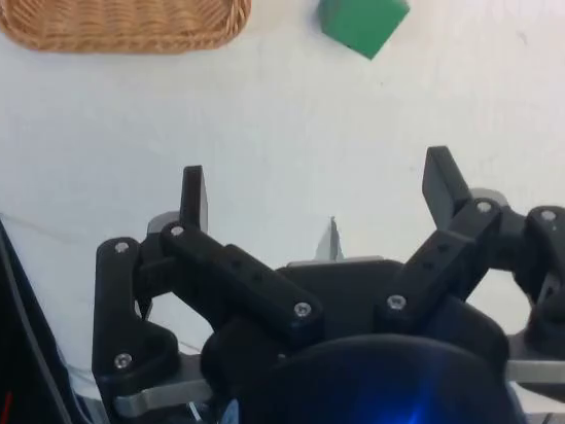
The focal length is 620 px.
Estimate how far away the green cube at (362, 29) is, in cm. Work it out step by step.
Actual size: about 5.7 cm
Opposite edges: (322, 29), (394, 29)
Apparent size = 394 - 322 = 72 px
Depth = focal length * actual size / apparent size = 620 * 5.7 / 72 = 49.1 cm
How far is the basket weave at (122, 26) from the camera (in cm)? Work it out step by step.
Actual size: about 18.3 cm
Opposite edges: (0, 26), (242, 26)
Apparent size = 242 - 0 = 242 px
Depth = focal length * actual size / apparent size = 620 * 18.3 / 242 = 46.9 cm
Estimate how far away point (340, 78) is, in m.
0.587
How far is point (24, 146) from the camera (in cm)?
64.3
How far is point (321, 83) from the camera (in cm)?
59.1
